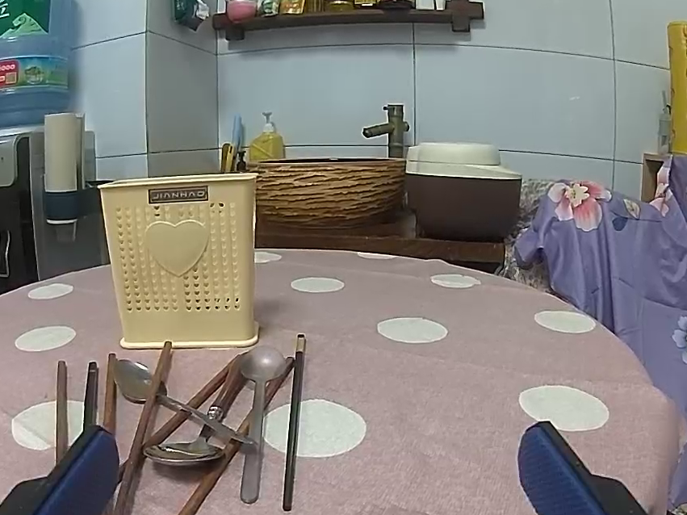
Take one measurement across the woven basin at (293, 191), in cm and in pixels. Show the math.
Actual size ~ 13.7 cm
Edges: (330, 160), (330, 225)
Apparent size = 225 - 160 = 65 px
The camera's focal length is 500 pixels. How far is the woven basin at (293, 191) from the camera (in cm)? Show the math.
Distance = focal length * actual size / apparent size = 500 * 13.7 / 65 = 105.4 cm
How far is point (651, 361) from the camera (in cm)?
77.1
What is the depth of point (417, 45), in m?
1.26
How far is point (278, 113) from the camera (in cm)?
139.6
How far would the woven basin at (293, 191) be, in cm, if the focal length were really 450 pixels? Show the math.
Distance = focal length * actual size / apparent size = 450 * 13.7 / 65 = 94.8 cm
